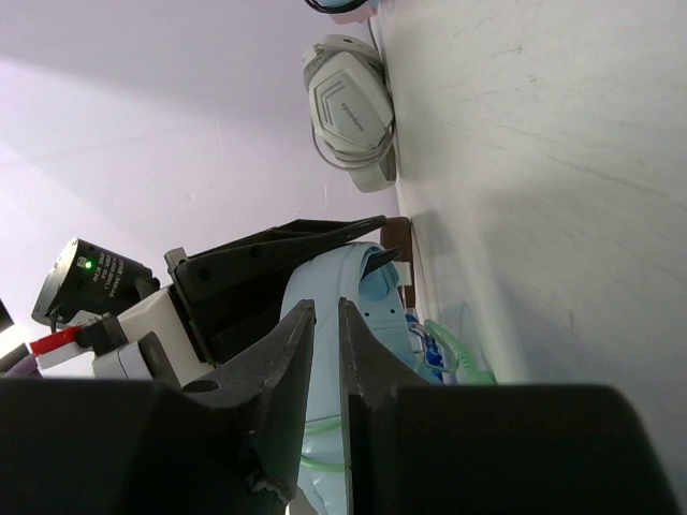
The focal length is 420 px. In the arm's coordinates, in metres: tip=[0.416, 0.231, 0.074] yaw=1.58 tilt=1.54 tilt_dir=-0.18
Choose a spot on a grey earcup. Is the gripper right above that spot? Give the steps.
Grey earcup: at (345, 101)
Spot straight below the gripper: (496, 291)
Offset right in the picture: about 0.055 m (measured in the arm's xy plane; from this camera angle, the point appears left of the landing spot)
Offset up in the picture: about -0.373 m (measured in the arm's xy plane; from this camera angle, the point appears above the landing spot)
Picture right, in the arm's axes = (cos(yaw), sin(yaw)) = (cos(1.58), sin(1.58)) = (-0.009, 1.000)
Picture up, in the arm's axes = (-sin(yaw), cos(yaw)) = (-1.000, -0.009)
Move = offset right * picture right + offset up * picture up = 0.055 * (-0.009, 1.000) + (-0.373) * (-1.000, -0.009) = (0.373, 0.058) m
Goal = tip + move = (0.416, 0.231) + (0.373, 0.058) = (0.789, 0.289) m
Distance to move = sqrt(0.373^2 + 0.058^2) = 0.377 m
Lined up (within 0.02 m)? 0.377 >= 0.02, so no
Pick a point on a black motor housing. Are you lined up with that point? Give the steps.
Black motor housing: at (90, 281)
Spot straight below the gripper: (496, 291)
Offset right in the picture: about 0.047 m (measured in the arm's xy plane; from this camera angle, the point appears left of the landing spot)
Offset up in the picture: about -0.095 m (measured in the arm's xy plane; from this camera angle, the point appears above the landing spot)
Picture right, in the arm's axes = (cos(yaw), sin(yaw)) = (cos(1.58), sin(1.58)) = (-0.009, 1.000)
Picture up, in the arm's axes = (-sin(yaw), cos(yaw)) = (-1.000, -0.009)
Move = offset right * picture right + offset up * picture up = 0.047 * (-0.009, 1.000) + (-0.095) * (-1.000, -0.009) = (0.095, 0.048) m
Goal = tip + move = (0.416, 0.231) + (0.095, 0.048) = (0.511, 0.279) m
Distance to move = sqrt(0.095^2 + 0.048^2) = 0.106 m
Lined up (within 0.02 m)? 0.106 >= 0.02, so no
